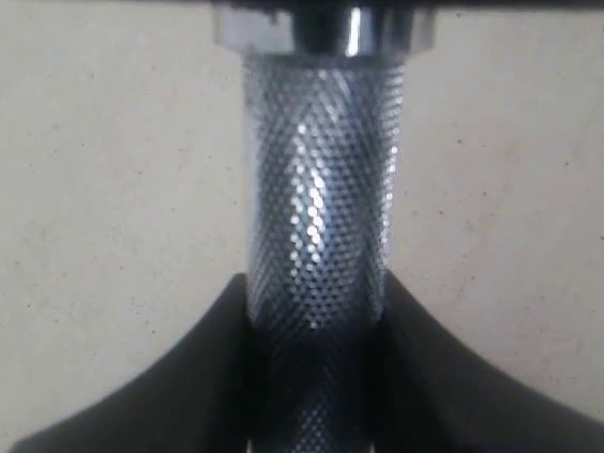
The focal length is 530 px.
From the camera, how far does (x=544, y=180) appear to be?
176 mm

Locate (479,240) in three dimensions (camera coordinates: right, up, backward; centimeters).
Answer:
(6.1, -0.5, -18.2)

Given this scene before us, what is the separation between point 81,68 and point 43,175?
5.2 centimetres

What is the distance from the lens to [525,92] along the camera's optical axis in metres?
0.179

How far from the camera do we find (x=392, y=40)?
7.7cm

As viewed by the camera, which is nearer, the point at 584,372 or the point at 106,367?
the point at 584,372

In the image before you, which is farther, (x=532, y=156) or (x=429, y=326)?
(x=532, y=156)

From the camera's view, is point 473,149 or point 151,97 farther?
point 151,97

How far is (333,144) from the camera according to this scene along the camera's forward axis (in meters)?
0.080

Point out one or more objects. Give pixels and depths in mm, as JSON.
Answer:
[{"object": "silver collar nut", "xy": [326, 27], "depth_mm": 73}, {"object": "knurled bar", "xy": [315, 237], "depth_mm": 85}]

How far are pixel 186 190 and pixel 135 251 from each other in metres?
0.035

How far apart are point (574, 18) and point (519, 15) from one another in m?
0.017

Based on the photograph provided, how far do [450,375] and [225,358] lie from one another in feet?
0.111

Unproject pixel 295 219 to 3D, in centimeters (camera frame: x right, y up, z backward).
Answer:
(-0.1, 0.1, -8.5)

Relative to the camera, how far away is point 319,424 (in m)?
0.095

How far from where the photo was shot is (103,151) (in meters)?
0.234

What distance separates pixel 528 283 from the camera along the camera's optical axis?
17.7 cm

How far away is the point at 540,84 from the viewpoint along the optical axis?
0.584 ft
